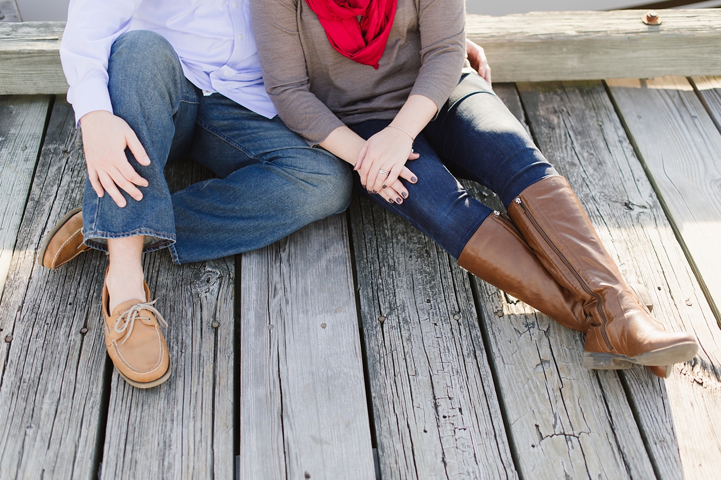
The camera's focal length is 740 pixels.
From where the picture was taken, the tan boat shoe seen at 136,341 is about 1.37 m away.
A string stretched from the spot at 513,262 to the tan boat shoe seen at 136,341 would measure 0.72 m.
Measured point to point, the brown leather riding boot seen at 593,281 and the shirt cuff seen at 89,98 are 0.99 m apart.
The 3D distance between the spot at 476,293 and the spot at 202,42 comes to 0.77 m.
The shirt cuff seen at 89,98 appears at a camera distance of 1.35 m.
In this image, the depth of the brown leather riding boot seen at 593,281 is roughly 1.37 m.
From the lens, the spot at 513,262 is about 1.41 m away.
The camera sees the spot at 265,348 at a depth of 1.45 m.
